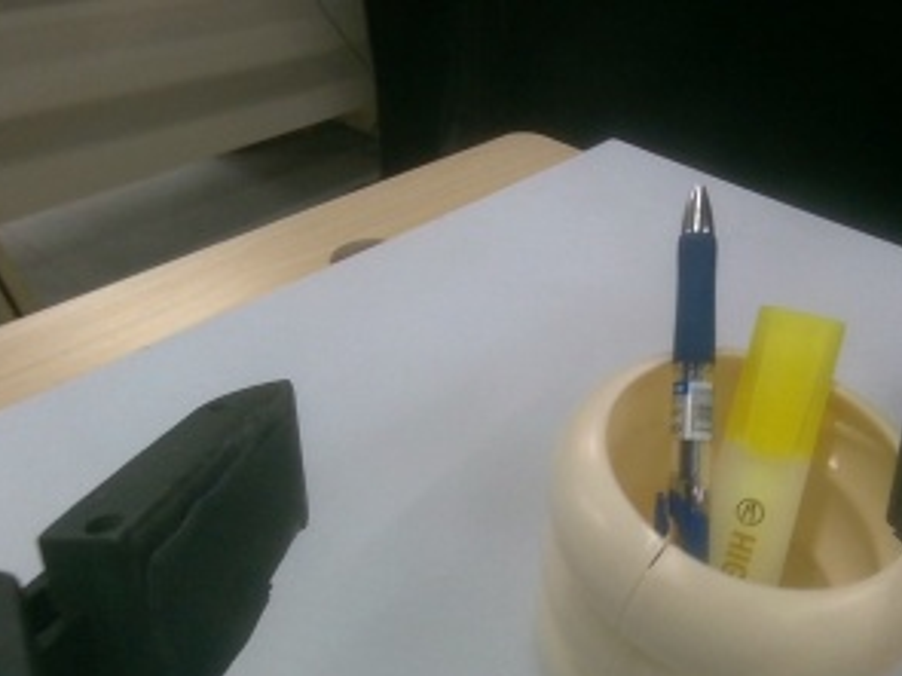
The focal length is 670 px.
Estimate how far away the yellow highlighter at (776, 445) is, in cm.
17.3
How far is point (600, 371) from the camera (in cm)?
34.1
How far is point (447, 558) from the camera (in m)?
0.254
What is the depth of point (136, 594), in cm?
5.9
